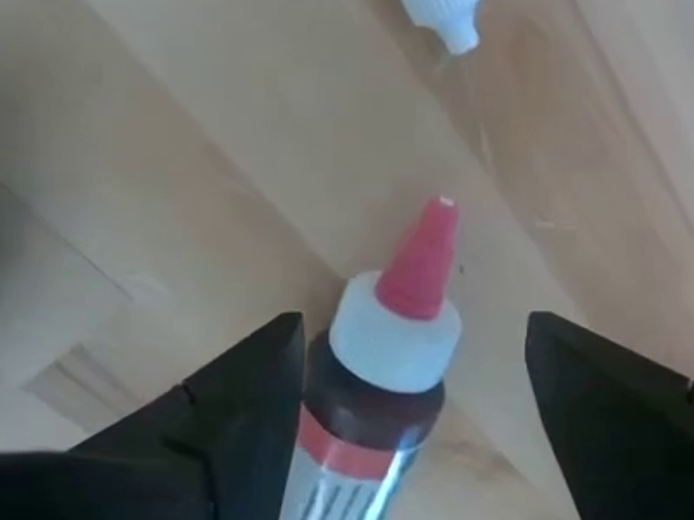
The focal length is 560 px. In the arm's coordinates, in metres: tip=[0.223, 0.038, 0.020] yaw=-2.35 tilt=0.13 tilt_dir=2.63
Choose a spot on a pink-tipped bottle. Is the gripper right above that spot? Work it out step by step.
Pink-tipped bottle: pixel (378, 375)
Where the gripper would land: (411, 300)
Error right in the image ≈ -0.007 m
Error up in the image ≈ -0.014 m
Image right, in the arm's axes = (cos(yaw), sin(yaw)) = (cos(-2.35), sin(-2.35)) = (-0.703, -0.711)
Image up, in the arm's axes = (-sin(yaw), cos(yaw)) = (0.711, -0.703)
Move = error right · image right + error up · image up = -0.007 · (-0.703, -0.711) + (-0.014) · (0.711, -0.703) = (-0.005, 0.015) m
Target = tip + move = (0.223, 0.038) + (-0.005, 0.015) = (0.218, 0.053) m
Distance to move = √((-0.005)² + 0.015²) = 0.016 m
Lined up (within 0.02 m)? 0.016 < 0.02, so yes
